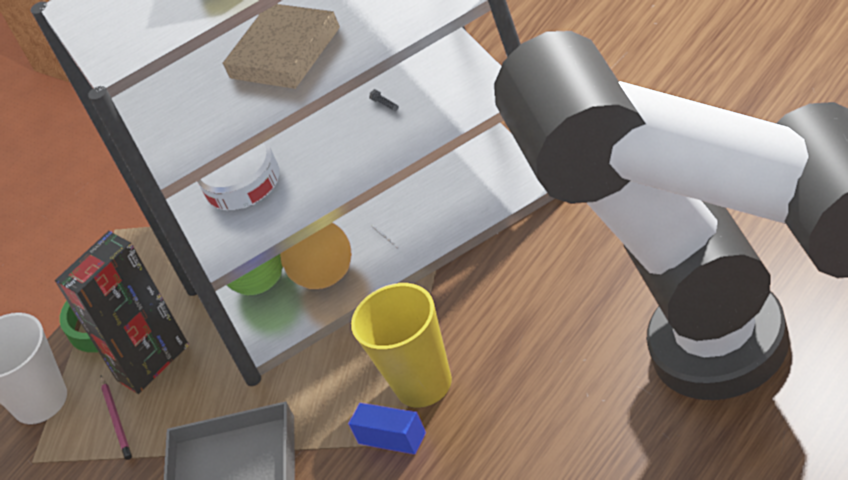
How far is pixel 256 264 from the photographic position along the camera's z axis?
2.075 meters

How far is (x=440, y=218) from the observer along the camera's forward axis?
223.0 cm

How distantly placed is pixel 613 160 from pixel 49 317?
215.3 centimetres

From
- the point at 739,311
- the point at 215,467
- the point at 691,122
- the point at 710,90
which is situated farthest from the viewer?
the point at 710,90

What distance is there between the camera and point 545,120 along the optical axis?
1699mm

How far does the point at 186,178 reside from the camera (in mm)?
1973

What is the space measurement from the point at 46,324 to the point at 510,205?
1.679 m

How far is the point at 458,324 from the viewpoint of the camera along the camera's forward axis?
2.133 m

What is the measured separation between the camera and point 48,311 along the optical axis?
3706 mm

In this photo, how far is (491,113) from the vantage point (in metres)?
2.114

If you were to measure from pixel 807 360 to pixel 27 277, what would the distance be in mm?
2141

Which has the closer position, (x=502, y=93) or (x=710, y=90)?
(x=502, y=93)

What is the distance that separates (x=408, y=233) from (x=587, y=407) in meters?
0.335

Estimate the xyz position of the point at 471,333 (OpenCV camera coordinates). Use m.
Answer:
(0.050, 0.098, 2.119)

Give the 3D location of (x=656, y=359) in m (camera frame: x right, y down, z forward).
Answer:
(0.228, 0.117, 1.977)

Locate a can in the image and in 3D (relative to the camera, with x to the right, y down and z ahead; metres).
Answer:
(242, 180), at (-0.189, -0.062, 2.101)

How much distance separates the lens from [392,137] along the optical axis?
7.000ft

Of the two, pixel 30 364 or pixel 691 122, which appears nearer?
pixel 691 122
